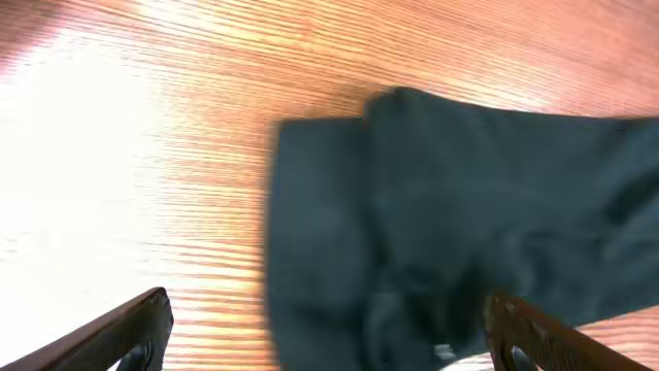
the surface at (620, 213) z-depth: 30.5cm
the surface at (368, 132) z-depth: 22.7cm
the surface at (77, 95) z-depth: 17.9cm
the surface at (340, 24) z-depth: 21.4cm
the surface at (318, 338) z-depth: 23.3cm
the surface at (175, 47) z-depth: 18.9cm
